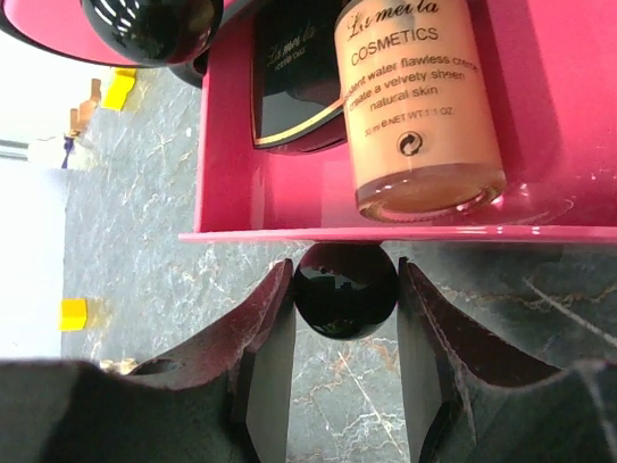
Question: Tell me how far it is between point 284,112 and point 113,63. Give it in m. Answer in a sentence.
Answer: The estimated distance from point 113,63 to point 284,112 is 0.069m.

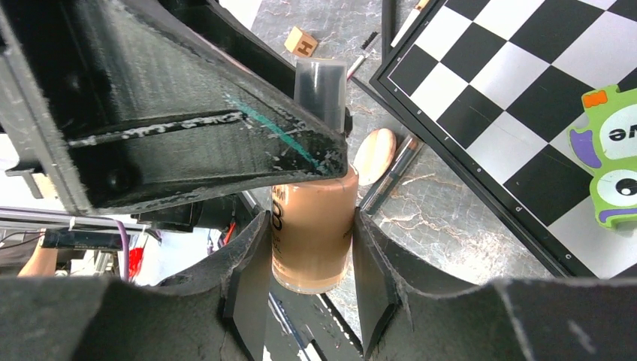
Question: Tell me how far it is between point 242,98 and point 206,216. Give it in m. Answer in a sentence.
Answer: The estimated distance from point 206,216 to point 242,98 is 0.423m.

